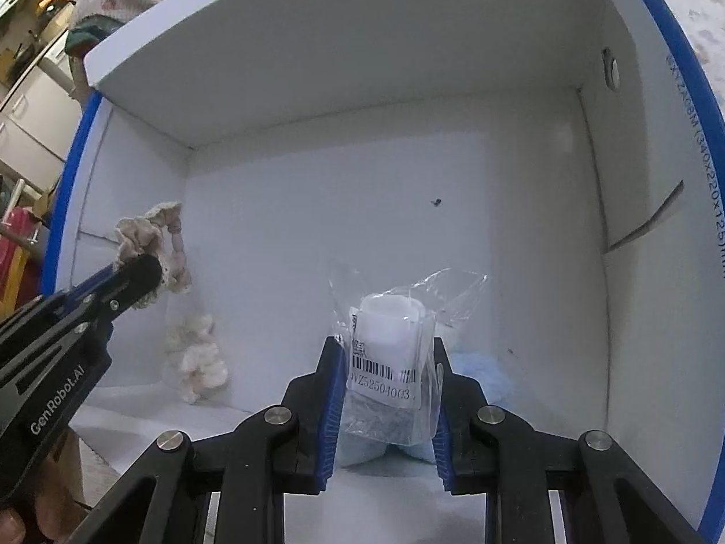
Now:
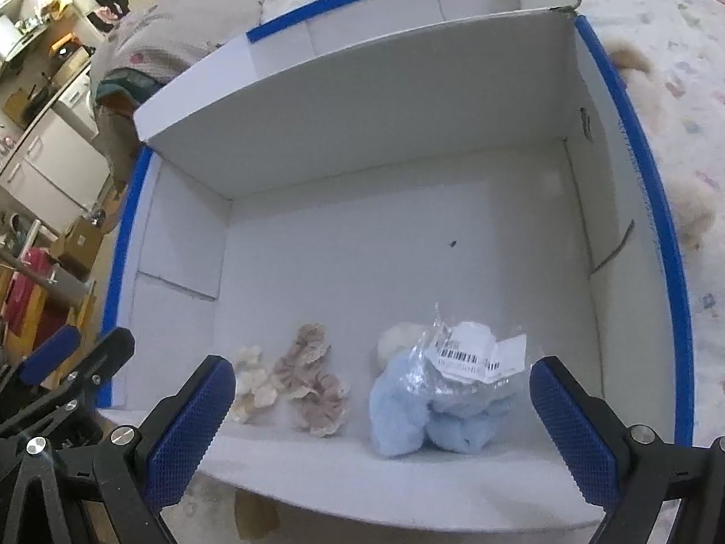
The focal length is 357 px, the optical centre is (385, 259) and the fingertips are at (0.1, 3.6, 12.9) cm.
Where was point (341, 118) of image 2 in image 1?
[308, 46]
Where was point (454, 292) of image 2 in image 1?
[437, 260]
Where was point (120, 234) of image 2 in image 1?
[62, 189]
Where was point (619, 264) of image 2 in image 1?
[652, 238]
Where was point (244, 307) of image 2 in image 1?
[199, 270]
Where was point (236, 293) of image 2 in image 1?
[191, 254]
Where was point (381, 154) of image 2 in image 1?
[359, 93]
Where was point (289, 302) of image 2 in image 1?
[248, 266]
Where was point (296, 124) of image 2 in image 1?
[256, 55]
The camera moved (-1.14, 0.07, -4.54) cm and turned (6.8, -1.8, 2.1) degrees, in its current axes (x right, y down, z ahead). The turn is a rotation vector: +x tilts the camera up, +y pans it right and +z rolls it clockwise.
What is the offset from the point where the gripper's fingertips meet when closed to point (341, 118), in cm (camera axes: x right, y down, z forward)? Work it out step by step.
In image 1: (308, 46)
Lens distortion: too large to triangulate
Depth ≈ 23.6 cm
Right of the camera ≈ -3.1 cm
Down from the camera ≈ -9.9 cm
From the fingertips = (right, down, depth) − fingertips = (-3.1, -9.9, 23.6) − (0.1, 3.6, 12.9) = (-3.2, -13.5, 10.7) cm
Between the fingers? no
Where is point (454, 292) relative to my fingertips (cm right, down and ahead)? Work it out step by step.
In image 1: (437, 260)
Lens distortion: small
With the camera's turn undone = (437, 260) rotated by (-6.8, 1.8, -2.1) degrees = (450, 301)
Parallax in y = 301 − 292 = 9 px, too small to triangulate
Depth ≈ 23.9 cm
Right of the camera = (x − centre x) × depth / focal length = (454 − 385) × 23.9 / 357 = 4.6 cm
Down from the camera = (y − centre y) × depth / focal length = (292 − 259) × 23.9 / 357 = 2.2 cm
From the fingertips = (right, down, depth) − fingertips = (4.6, 2.2, 23.9) − (0.1, 3.6, 12.9) = (4.5, -1.4, 11.0) cm
Between the fingers? no
